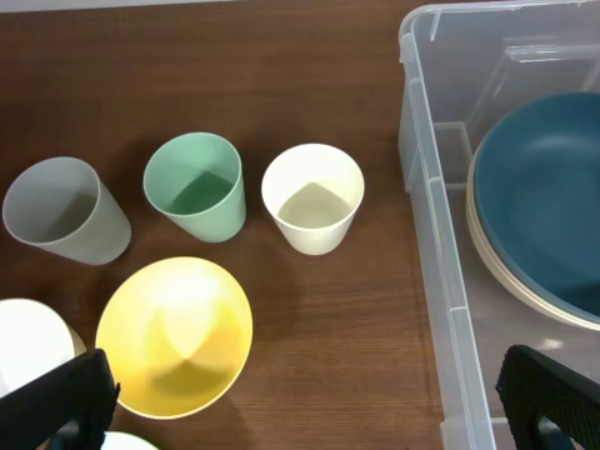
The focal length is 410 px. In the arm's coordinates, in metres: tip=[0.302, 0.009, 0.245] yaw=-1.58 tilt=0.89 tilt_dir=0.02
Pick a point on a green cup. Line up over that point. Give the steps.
Green cup: pixel (194, 169)
Going straight down, the gripper lands at: (323, 401)
Gap right in the image: about -0.113 m
Gap up in the image: about 0.189 m
Image right, in the arm's axes = (cos(yaw), sin(yaw)) = (cos(-1.58), sin(-1.58)) = (-0.009, -1.000)
Image up, in the arm's axes = (-sin(yaw), cos(yaw)) = (1.000, -0.009)
Move = gap right * image right + gap up * image up = -0.113 * (-0.009, -1.000) + 0.189 * (1.000, -0.009) = (0.190, 0.111) m
New position = tip + move = (0.302, 0.009) + (0.190, 0.111) = (0.492, 0.120) m
Distance to move = sqrt(0.190^2 + 0.111^2) = 0.220 m
Lined up before moving (within 0.02 m)? 0.220 >= 0.02, so no
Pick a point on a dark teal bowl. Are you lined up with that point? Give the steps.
Dark teal bowl: pixel (591, 170)
Going straight down, the gripper lands at: (323, 401)
Gap right in the image: about 0.242 m
Gap up in the image: about 0.187 m
Image right, in the arm's axes = (cos(yaw), sin(yaw)) = (cos(-1.58), sin(-1.58)) = (-0.009, -1.000)
Image up, in the arm's axes = (-sin(yaw), cos(yaw)) = (1.000, -0.009)
Move = gap right * image right + gap up * image up = 0.242 * (-0.009, -1.000) + 0.187 * (1.000, -0.009) = (0.185, -0.244) m
New position = tip + move = (0.302, 0.009) + (0.185, -0.244) = (0.487, -0.235) m
Distance to move = sqrt(0.185^2 + (-0.244)^2) = 0.306 m
Lined up (within 0.02 m)? 0.306 >= 0.02, so no
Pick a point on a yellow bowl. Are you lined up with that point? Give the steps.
Yellow bowl: pixel (175, 324)
Going straight down, the gripper lands at: (323, 401)
Gap right in the image: about -0.127 m
Gap up in the image: about 0.061 m
Image right, in the arm's axes = (cos(yaw), sin(yaw)) = (cos(-1.58), sin(-1.58)) = (-0.009, -1.000)
Image up, in the arm's axes = (-sin(yaw), cos(yaw)) = (1.000, -0.009)
Move = gap right * image right + gap up * image up = -0.127 * (-0.009, -1.000) + 0.061 * (1.000, -0.009) = (0.062, 0.126) m
New position = tip + move = (0.302, 0.009) + (0.062, 0.126) = (0.364, 0.135) m
Distance to move = sqrt(0.062^2 + 0.126^2) = 0.140 m
Lined up (within 0.02 m)? 0.140 >= 0.02, so no
